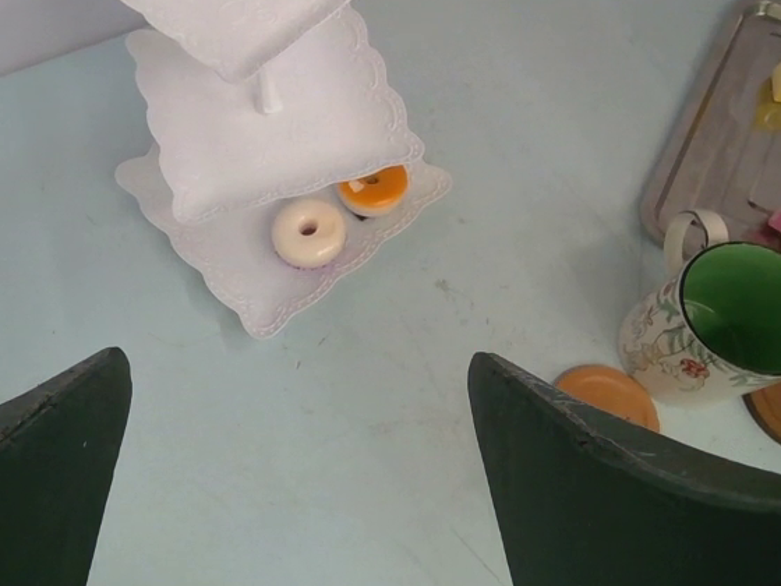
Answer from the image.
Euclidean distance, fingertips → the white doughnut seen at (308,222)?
0.414 m
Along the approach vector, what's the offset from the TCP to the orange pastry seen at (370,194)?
0.343 m
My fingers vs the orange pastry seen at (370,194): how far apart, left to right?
Right 0.066 m
